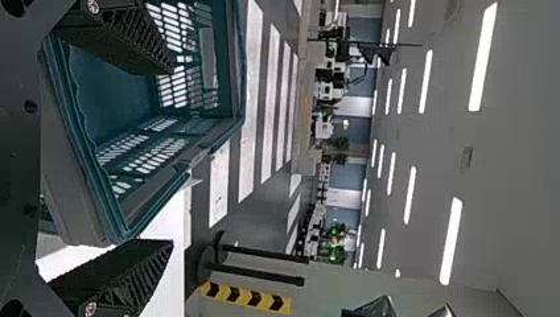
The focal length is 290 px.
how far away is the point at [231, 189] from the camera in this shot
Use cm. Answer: About 304.8 cm.
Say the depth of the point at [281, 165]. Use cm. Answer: It's roughly 558.2 cm from the lens.
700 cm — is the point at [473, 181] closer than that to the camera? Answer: Yes
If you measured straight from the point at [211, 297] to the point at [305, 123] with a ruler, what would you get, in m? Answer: The distance is about 5.411 m.
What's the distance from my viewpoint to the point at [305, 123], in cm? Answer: The depth is 730.3 cm.
